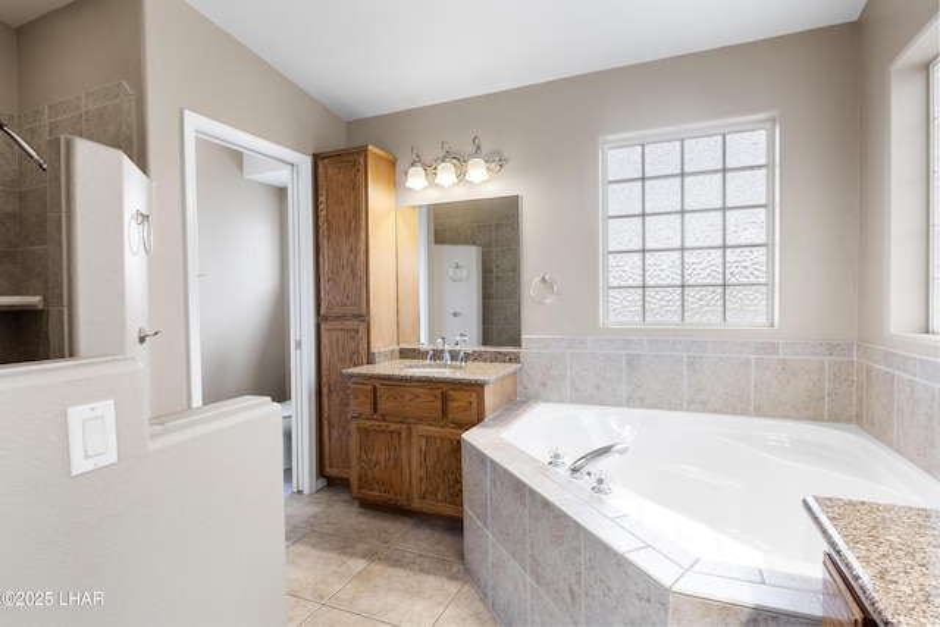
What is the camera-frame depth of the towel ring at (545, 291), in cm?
290.4
